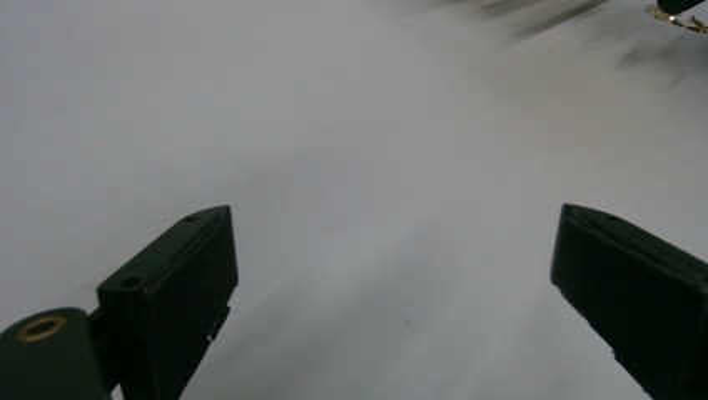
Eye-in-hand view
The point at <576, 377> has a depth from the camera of 12.3cm.
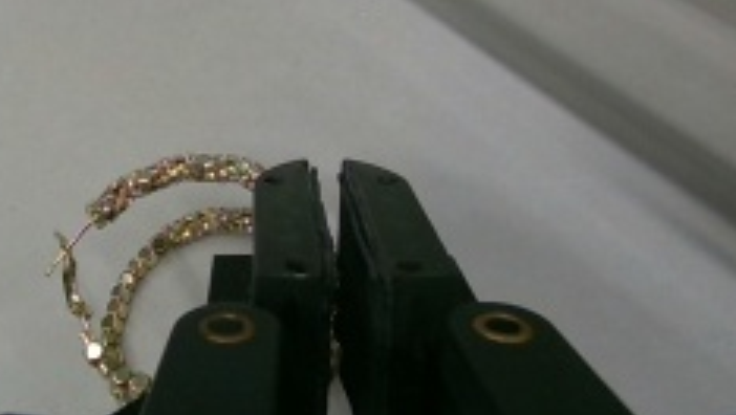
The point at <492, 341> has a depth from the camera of 7.0cm.
